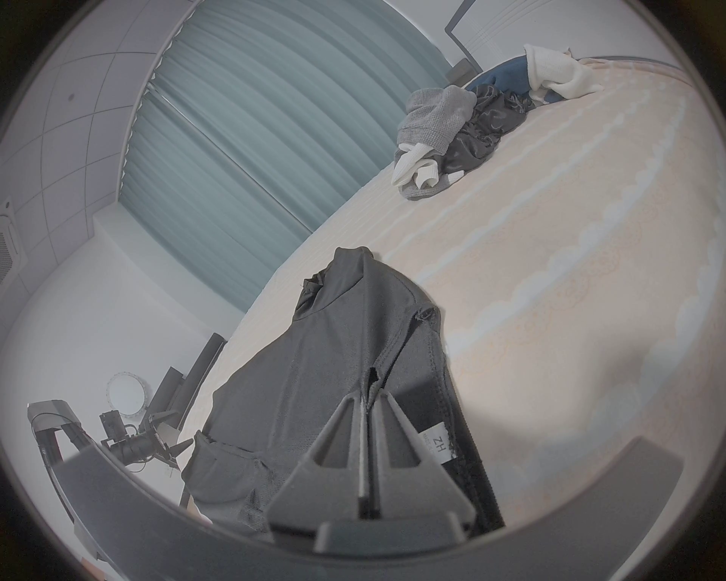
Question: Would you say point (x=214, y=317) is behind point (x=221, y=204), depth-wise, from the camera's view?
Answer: yes

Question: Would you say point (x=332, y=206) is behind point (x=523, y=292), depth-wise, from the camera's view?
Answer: yes

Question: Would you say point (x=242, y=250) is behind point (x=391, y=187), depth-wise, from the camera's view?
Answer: yes

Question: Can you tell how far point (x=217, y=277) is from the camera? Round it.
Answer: 206 cm

